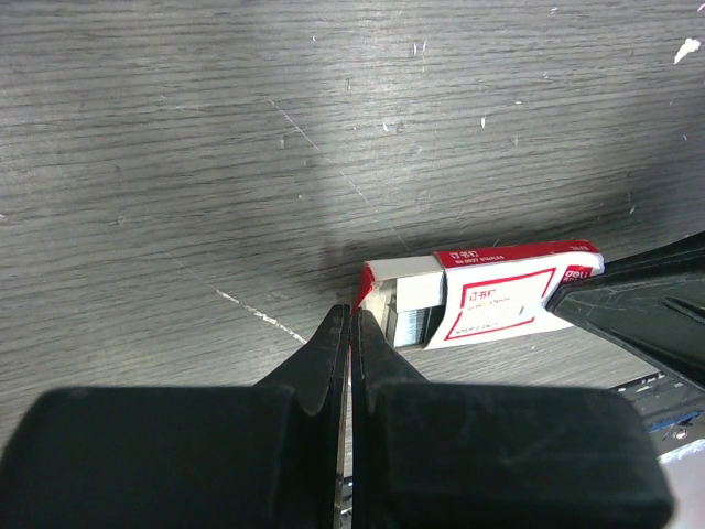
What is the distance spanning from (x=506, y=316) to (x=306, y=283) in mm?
77

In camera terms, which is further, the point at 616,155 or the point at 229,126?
the point at 616,155

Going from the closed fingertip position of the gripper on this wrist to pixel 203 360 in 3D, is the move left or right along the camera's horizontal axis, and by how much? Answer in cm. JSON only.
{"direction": "left", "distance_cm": 5.0}

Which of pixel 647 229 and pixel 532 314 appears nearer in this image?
pixel 532 314

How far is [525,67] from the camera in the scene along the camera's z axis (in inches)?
5.31

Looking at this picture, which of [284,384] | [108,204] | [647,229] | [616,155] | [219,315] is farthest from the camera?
[647,229]

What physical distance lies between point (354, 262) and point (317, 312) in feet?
0.076

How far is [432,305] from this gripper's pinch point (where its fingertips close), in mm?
30

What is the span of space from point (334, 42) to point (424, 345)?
0.107 meters

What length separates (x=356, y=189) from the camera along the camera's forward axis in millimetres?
137

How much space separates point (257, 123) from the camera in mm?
117

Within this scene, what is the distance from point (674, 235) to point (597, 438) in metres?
0.226

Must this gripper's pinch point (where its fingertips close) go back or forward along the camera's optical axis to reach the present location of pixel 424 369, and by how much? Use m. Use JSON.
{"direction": "forward", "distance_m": 0.046}

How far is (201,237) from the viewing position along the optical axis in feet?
0.419

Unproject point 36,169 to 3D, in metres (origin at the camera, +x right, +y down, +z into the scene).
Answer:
(-0.077, -0.024, 0.104)

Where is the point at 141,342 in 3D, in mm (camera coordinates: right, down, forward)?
(-68, 25, 139)

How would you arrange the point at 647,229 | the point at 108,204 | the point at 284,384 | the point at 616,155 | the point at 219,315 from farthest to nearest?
the point at 647,229 > the point at 616,155 > the point at 219,315 > the point at 108,204 > the point at 284,384

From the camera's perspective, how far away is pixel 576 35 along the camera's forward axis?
0.443ft

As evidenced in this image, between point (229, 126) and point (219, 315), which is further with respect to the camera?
point (219, 315)

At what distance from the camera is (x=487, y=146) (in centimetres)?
14.5

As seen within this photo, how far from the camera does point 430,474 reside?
0.098 ft

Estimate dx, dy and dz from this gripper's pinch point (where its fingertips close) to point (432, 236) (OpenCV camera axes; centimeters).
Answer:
(3.1, -2.8, 0.8)

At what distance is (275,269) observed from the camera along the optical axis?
0.142 m

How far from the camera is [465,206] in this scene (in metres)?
0.155

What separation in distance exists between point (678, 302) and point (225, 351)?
161 millimetres

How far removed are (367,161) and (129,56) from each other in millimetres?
68

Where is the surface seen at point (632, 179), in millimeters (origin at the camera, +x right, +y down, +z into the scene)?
(116, -36, 177)
